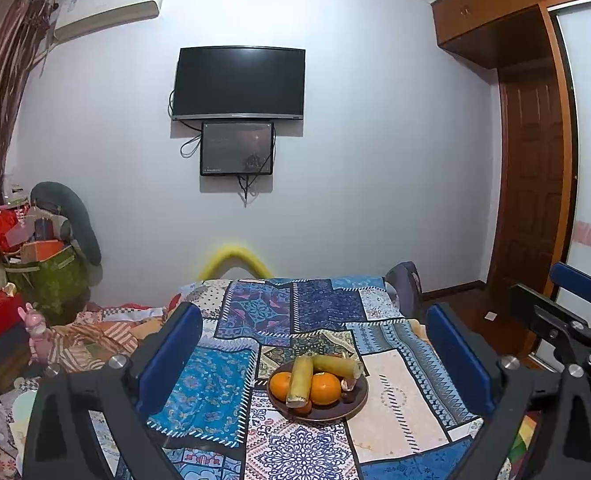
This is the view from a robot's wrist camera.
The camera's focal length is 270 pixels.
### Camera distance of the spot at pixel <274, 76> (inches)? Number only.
50.9

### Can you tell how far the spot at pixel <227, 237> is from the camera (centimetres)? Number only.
153.8

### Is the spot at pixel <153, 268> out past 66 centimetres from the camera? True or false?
true

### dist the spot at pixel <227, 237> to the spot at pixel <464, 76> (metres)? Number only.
2.157

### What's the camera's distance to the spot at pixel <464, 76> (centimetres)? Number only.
155.7

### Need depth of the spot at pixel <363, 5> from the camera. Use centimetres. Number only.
129.4

